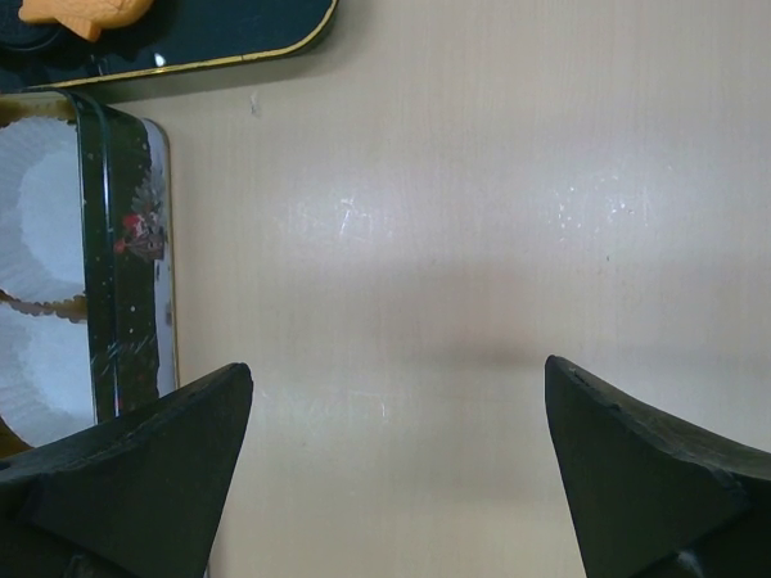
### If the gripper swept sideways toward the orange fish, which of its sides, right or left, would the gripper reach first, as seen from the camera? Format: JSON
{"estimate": "right"}

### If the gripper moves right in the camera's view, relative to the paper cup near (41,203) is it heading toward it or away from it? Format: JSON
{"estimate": "away from it"}

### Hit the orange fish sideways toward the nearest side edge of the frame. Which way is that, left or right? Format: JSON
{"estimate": "left"}

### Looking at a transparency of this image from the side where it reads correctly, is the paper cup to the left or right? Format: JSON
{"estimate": "left"}

